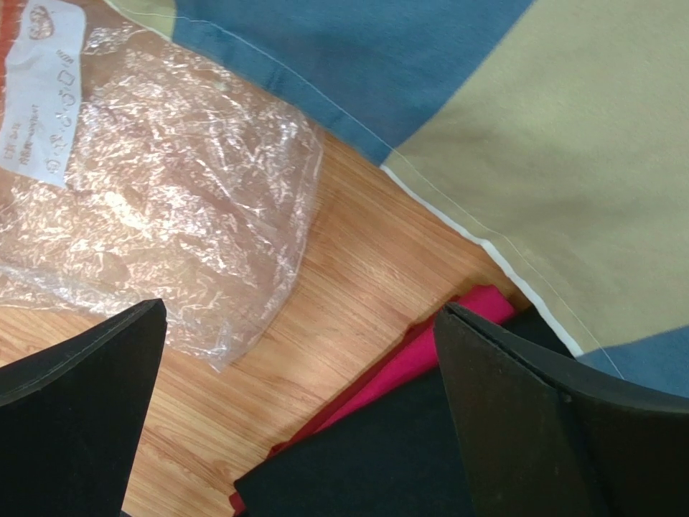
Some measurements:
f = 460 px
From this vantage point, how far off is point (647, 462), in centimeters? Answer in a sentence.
Measured from the camera, point (647, 462) is 6 centimeters away.
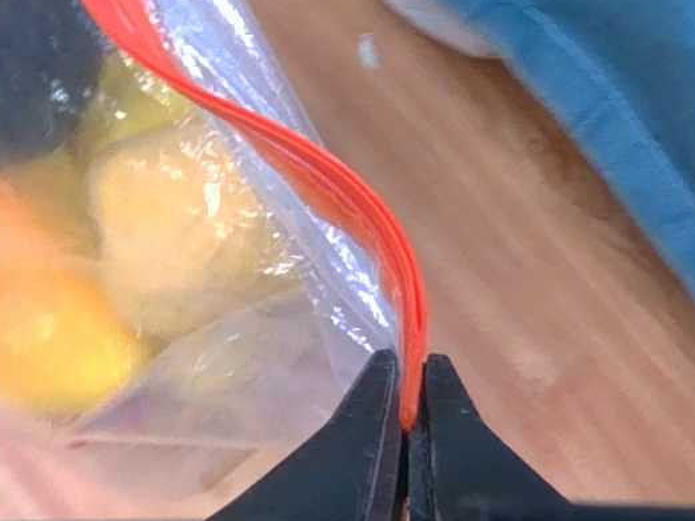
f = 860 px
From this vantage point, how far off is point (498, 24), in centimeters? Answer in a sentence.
Measured from the camera, point (498, 24) is 29 centimeters away.
